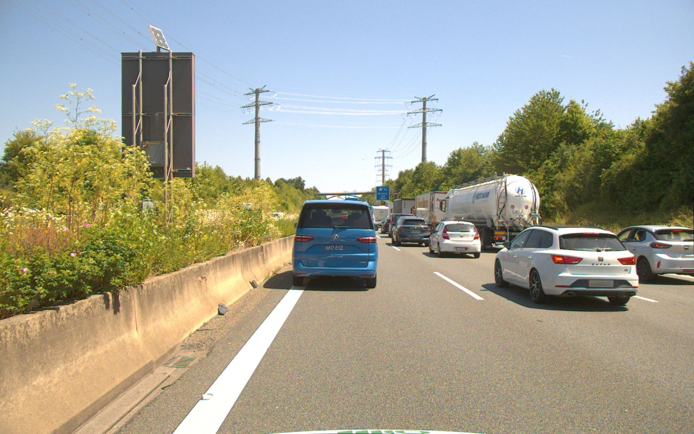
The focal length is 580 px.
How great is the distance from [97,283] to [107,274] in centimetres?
33

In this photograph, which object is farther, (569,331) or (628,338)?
(569,331)

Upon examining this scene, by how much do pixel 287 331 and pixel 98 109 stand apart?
3.62 metres

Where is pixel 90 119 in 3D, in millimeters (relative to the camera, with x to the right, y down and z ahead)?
(-2561, -876, 5700)

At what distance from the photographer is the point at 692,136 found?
34696mm

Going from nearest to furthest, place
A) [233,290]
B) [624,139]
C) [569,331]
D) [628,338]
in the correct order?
[628,338] < [569,331] < [233,290] < [624,139]

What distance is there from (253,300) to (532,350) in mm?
5467

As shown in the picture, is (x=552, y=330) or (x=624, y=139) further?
(x=624, y=139)

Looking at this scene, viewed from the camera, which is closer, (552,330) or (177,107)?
(552,330)

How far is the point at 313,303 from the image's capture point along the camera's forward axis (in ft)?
34.5

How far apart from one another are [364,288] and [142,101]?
5.79 metres

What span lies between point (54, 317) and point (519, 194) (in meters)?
26.8

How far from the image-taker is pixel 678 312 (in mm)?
9967

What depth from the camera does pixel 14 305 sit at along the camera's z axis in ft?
13.8

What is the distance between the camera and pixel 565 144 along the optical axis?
60064mm

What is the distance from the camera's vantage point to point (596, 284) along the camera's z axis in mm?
10025

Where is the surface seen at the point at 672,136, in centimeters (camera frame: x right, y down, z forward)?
(1994, -460, 3639)

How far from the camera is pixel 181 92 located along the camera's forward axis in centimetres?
1020

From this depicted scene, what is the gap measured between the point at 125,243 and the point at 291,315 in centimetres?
359

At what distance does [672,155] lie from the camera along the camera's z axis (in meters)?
36.1

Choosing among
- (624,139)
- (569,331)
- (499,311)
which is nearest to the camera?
(569,331)

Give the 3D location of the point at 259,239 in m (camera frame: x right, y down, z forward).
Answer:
(-2.33, 0.62, 14.61)

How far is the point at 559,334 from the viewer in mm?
7858
